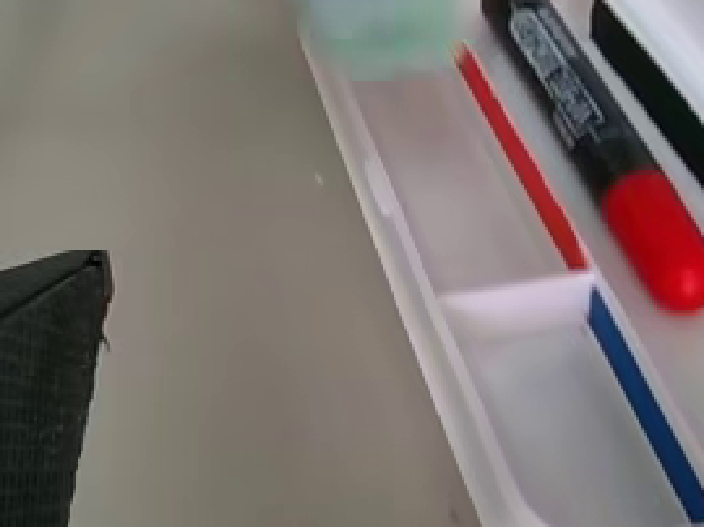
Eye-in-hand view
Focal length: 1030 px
Out of the spot at pixel 447,3 and the spot at pixel 554,233, closest to the camera is the spot at pixel 447,3.
The actual distance between the spot at pixel 582,173 and the spot at pixel 447,3 is close to 3.0 in.
The z-distance from the camera to the spot at pixel 76,262 is 3.8 in.
The spot at pixel 79,418 appears at a camera distance of 3.7 in.
